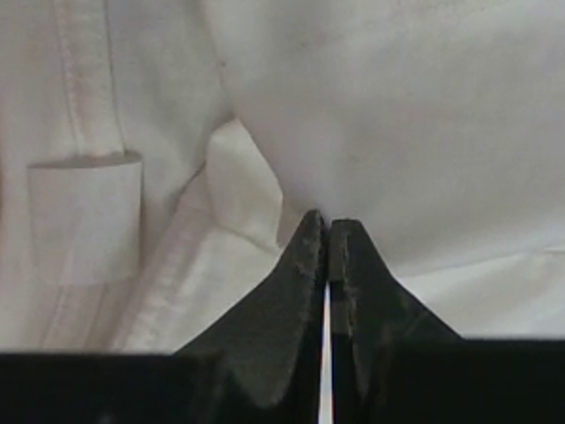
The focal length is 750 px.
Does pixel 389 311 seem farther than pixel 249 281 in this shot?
No

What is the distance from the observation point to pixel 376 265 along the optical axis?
0.373ft

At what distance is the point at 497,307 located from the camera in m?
0.218

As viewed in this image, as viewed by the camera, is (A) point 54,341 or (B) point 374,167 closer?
(B) point 374,167

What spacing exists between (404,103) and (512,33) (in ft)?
0.098

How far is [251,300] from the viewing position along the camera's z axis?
101 millimetres

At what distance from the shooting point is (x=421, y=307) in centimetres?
9.6

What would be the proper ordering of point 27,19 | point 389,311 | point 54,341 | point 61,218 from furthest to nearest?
point 54,341, point 61,218, point 27,19, point 389,311

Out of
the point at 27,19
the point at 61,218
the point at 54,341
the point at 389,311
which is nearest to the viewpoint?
the point at 389,311

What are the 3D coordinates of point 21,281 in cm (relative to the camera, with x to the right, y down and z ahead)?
(-6.7, 1.7, 20.2)

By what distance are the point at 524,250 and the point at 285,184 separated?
6.8cm

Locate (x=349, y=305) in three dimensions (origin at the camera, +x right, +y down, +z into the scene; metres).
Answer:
(0.009, 0.012, 0.097)

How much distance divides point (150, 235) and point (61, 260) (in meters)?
0.022

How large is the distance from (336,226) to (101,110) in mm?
68

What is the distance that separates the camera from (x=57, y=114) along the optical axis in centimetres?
17.5

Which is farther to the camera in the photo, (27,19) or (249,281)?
(249,281)

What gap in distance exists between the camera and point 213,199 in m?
0.184

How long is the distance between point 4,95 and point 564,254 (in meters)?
0.155

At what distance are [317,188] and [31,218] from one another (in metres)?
0.072

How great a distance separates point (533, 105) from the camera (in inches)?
6.81

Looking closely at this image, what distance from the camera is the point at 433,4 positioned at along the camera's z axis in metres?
0.161

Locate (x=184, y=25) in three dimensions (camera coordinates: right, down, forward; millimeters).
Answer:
(-22, -43, 169)

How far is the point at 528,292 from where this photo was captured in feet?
0.712
